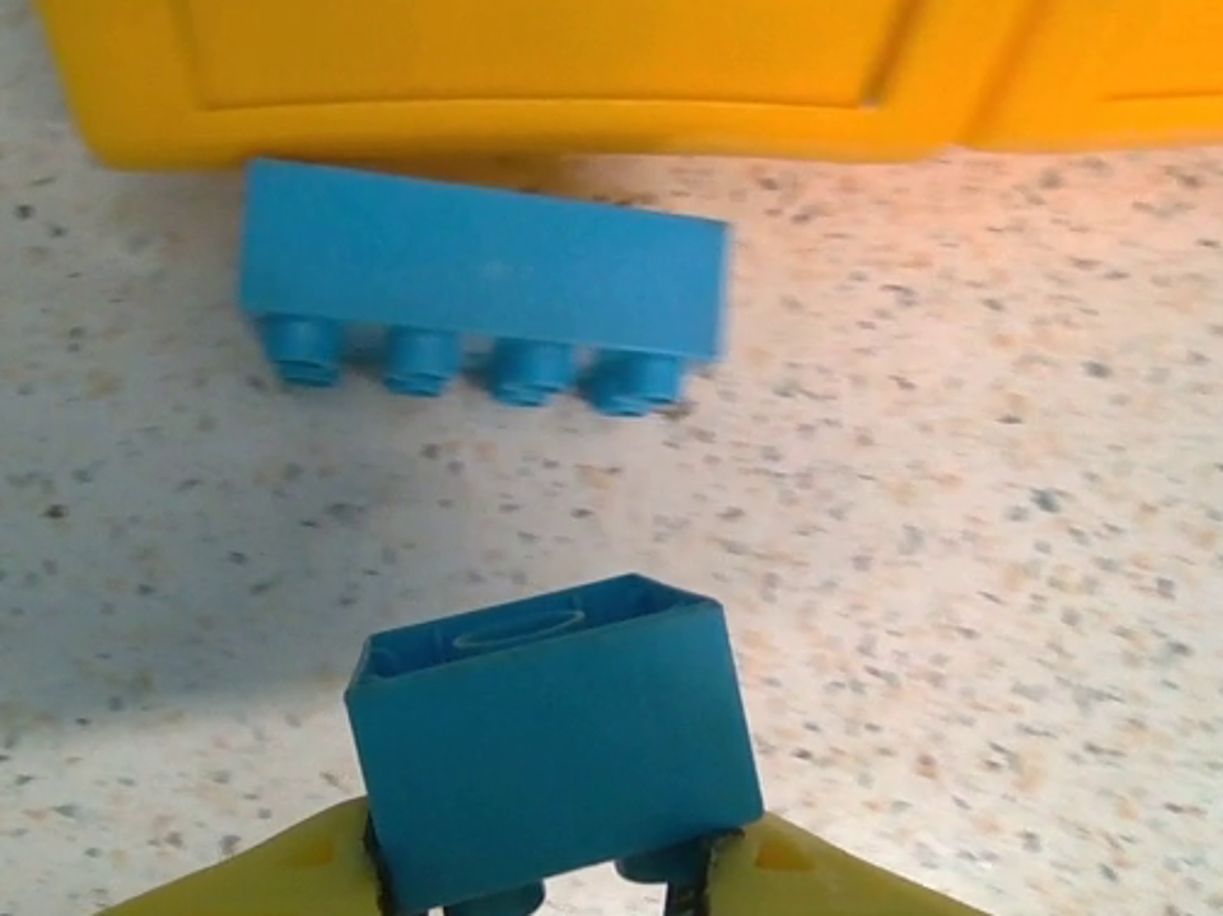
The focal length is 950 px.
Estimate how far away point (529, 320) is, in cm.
12.3
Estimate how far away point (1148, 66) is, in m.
0.128
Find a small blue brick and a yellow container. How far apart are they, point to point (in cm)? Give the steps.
Small blue brick: pixel (542, 736), depth ≈ 8.2 cm
Yellow container: pixel (210, 47), depth ≈ 10.8 cm
Difference across the image ≈ 8.2 cm
Depth difference = 10.8 - 8.2 = 2.6 cm
Straight-line distance = √(difference across the image² + depth difference²) = √(8.2² + 2.6²) = 8.6 cm
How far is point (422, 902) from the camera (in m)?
0.081
